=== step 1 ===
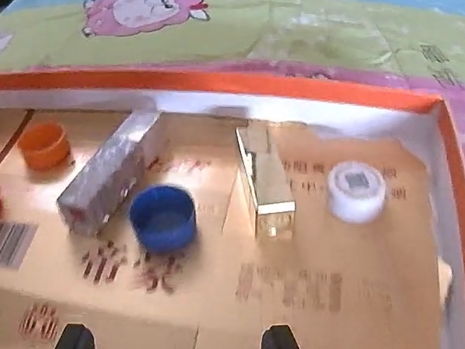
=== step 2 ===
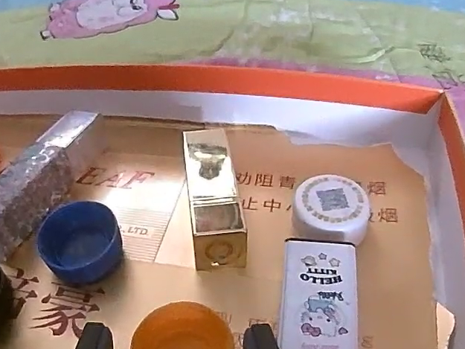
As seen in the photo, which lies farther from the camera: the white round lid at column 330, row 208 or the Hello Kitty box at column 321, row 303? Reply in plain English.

The white round lid is the farther one.

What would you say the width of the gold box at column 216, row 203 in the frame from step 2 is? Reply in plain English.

0.018 m, roughly.

